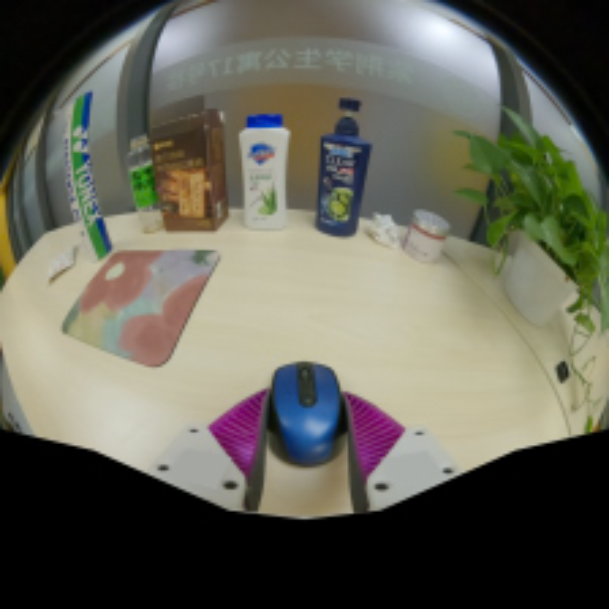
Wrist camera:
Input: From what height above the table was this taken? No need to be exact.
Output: roughly 0.20 meters
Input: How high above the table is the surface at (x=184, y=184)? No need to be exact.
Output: roughly 0.10 meters
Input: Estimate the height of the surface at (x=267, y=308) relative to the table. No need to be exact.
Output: roughly 0.00 meters
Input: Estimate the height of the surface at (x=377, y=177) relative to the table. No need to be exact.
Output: roughly 0.07 meters
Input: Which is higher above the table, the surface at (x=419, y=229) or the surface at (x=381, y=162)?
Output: the surface at (x=381, y=162)
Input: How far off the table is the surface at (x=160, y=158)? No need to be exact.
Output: roughly 0.15 meters
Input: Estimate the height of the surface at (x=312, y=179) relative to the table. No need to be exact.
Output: roughly 0.04 meters
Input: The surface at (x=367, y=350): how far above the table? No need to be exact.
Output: roughly 0.00 meters
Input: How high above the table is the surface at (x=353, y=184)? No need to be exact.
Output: roughly 0.10 meters
